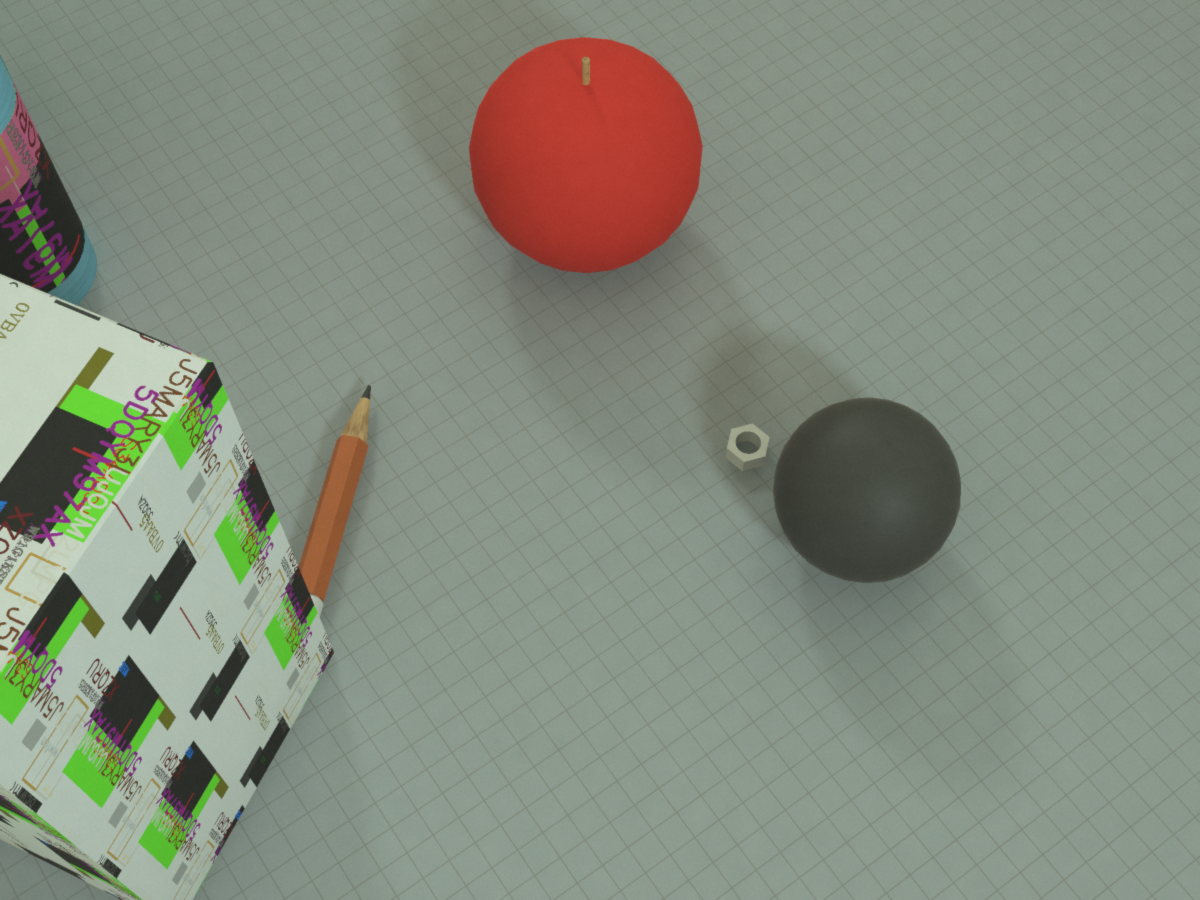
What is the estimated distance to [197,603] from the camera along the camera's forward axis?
35.3 cm

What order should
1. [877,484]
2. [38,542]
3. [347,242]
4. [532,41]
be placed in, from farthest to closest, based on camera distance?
1. [532,41]
2. [347,242]
3. [877,484]
4. [38,542]

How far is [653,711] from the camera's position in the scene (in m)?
0.456

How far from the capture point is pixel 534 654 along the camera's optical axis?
46.4 cm

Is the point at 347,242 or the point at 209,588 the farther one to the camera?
the point at 347,242

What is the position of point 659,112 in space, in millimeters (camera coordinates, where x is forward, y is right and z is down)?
(482, 19, -108)

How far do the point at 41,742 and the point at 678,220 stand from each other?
278mm

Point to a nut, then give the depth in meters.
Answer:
[749,436], 0.498 meters

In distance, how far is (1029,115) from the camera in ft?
1.865

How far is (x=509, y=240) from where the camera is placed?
506 millimetres

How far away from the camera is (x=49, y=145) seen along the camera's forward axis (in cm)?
55.8

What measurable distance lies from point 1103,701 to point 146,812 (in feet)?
0.919

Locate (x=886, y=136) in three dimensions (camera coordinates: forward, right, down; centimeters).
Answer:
(56.3, 10.8, -11.8)

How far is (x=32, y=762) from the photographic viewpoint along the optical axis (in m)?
0.306

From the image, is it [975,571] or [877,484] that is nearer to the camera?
[877,484]

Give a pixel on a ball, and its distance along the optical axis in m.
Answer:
(867, 490), 0.432 m

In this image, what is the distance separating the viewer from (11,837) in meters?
0.409

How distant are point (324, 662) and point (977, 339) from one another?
247mm

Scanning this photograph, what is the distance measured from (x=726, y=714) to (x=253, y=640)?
0.146 m
